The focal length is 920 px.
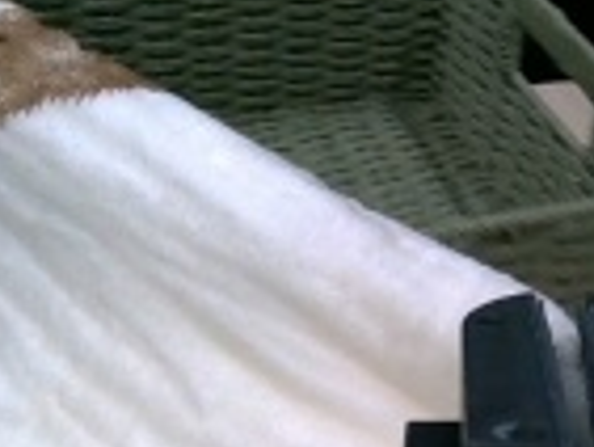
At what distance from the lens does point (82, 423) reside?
0.129 meters

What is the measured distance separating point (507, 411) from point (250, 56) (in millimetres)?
479

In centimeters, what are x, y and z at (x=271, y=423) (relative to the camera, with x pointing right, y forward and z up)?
(-0.3, 11.5, -2.5)

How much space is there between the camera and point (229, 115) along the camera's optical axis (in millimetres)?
558

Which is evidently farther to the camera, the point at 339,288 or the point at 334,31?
the point at 334,31

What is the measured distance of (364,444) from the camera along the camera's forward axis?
0.111 meters

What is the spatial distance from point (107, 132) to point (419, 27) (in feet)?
1.451

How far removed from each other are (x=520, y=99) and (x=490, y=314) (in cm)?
39.9

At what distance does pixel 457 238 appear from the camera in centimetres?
30.7

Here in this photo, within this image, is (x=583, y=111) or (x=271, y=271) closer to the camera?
(x=271, y=271)

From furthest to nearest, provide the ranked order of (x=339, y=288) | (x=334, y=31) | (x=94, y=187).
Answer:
(x=334, y=31) > (x=94, y=187) > (x=339, y=288)

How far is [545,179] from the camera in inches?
17.98

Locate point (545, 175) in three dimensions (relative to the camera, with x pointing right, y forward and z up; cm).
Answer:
(12.7, 45.6, 2.5)

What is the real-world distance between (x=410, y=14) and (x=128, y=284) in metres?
0.449

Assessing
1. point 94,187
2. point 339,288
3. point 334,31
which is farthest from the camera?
point 334,31

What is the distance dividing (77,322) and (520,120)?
37.9cm

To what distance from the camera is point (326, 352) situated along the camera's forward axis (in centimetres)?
11.5

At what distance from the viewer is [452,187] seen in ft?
1.661

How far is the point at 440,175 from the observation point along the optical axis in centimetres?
51.6

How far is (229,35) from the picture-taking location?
52.9cm

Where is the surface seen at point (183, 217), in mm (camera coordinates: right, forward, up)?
(-14, 126, 1)

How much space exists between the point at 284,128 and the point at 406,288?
0.447 m
